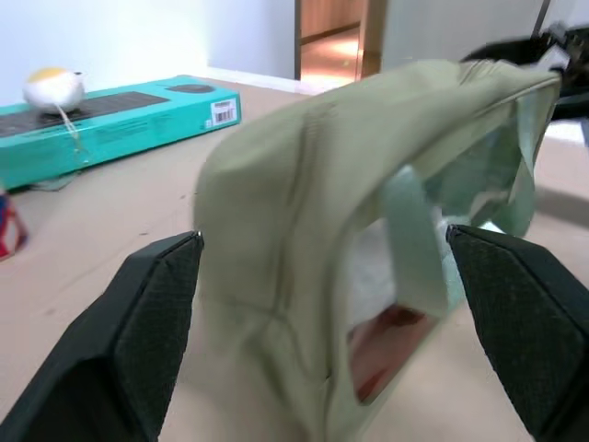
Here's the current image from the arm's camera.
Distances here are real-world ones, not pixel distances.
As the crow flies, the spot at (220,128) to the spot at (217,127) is 0.9 centimeters.
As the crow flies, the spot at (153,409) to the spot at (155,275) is 2.5 centimeters.
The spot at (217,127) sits 54.1 centimeters from the camera.
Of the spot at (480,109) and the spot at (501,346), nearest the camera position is the spot at (501,346).
